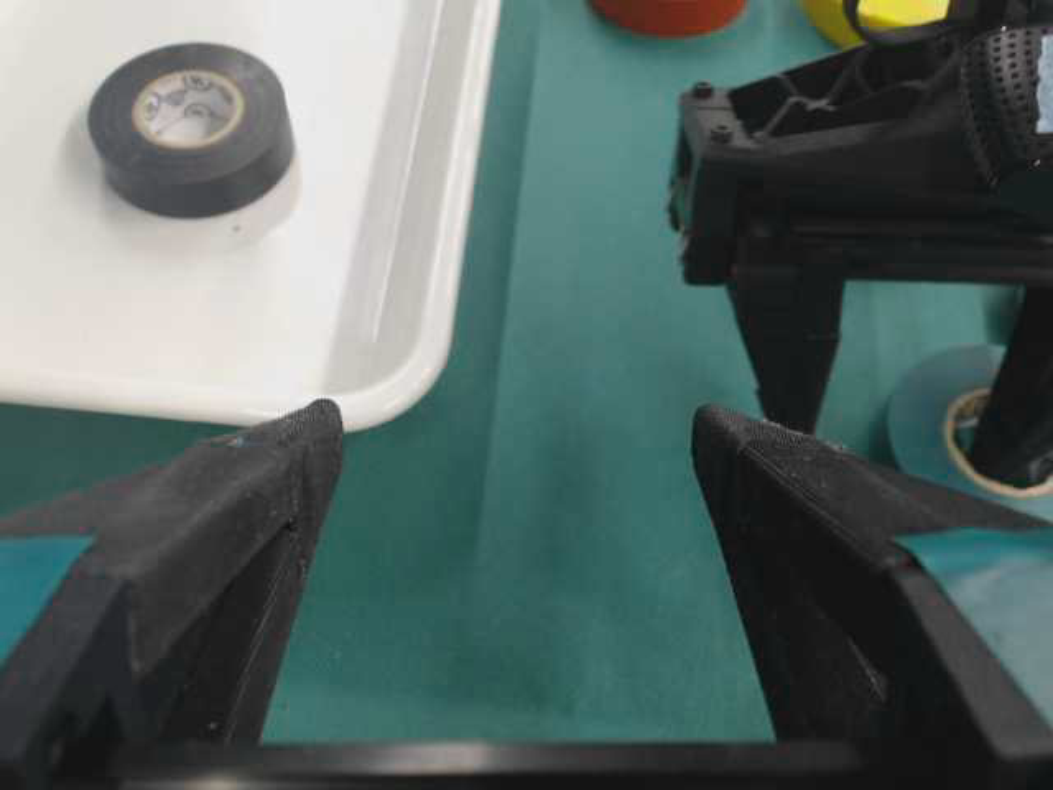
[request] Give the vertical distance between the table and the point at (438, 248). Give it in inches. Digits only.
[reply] 1.7
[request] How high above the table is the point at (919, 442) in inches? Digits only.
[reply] 0.8
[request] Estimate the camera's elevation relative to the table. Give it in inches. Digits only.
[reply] 11.2
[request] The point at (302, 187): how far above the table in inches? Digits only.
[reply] 0.0
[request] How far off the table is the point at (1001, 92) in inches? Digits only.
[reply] 6.2
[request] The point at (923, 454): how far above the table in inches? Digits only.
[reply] 0.8
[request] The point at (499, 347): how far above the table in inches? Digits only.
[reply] 0.0
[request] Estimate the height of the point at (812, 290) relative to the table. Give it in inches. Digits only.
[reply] 3.9
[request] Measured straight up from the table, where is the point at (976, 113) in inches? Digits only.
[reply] 6.0
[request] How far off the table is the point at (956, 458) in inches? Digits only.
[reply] 0.8
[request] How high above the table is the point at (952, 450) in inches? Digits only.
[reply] 0.8
